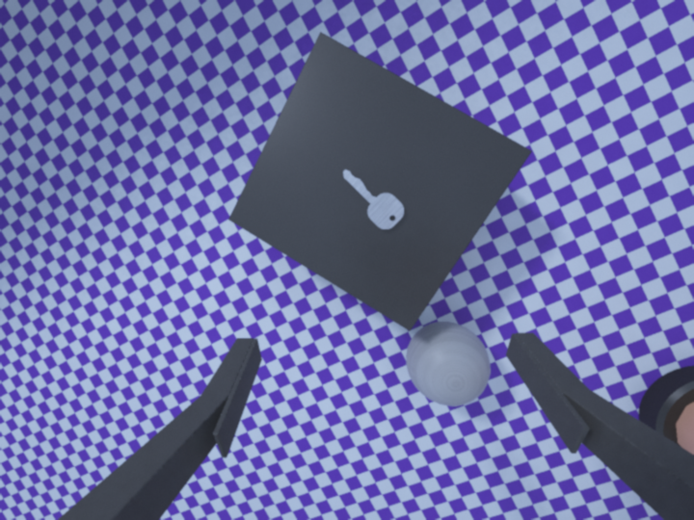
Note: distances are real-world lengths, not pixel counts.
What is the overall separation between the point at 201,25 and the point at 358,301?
0.298 metres

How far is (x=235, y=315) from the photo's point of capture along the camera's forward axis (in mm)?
301

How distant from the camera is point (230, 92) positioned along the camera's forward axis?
0.890 ft

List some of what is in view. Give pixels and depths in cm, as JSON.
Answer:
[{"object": "box", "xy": [387, 156], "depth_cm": 19.1}, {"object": "key", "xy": [378, 204], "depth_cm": 19.2}, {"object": "ball", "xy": [448, 363], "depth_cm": 21.1}]

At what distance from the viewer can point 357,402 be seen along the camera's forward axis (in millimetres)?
294

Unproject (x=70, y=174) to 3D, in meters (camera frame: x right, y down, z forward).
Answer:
(-0.295, -0.091, 0.306)

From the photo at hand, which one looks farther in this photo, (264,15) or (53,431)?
(53,431)

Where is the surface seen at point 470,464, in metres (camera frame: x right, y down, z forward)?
(0.124, 0.204, 0.286)

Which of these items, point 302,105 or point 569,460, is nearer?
point 302,105

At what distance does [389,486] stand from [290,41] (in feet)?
1.470

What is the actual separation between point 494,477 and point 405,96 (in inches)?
13.91

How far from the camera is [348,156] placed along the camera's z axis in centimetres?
19.4

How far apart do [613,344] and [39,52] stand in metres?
0.622

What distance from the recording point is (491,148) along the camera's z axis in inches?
7.14

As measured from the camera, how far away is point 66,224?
1.033ft

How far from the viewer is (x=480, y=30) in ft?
0.775

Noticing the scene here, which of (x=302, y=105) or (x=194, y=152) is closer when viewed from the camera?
(x=302, y=105)

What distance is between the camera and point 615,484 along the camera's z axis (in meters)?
0.269
